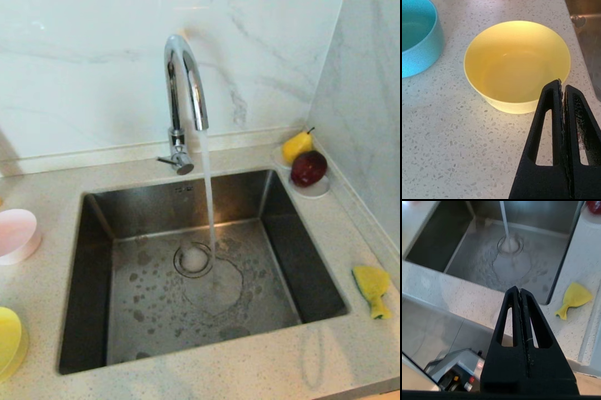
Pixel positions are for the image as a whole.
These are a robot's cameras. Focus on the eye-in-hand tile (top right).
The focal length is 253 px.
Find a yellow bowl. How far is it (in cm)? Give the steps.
Position in the image: (516, 65)
Edges: (482, 96), (551, 28)
Size in the image = √((551 − 482)² + (96 − 28)²) = 97 px
Real size ≈ 12.0 cm
Depth = focal length × real size / size in the image = 253 × 12.0 / 97 = 31.3 cm
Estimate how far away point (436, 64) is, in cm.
33.8
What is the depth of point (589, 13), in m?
0.689
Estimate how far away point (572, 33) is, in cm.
36.5
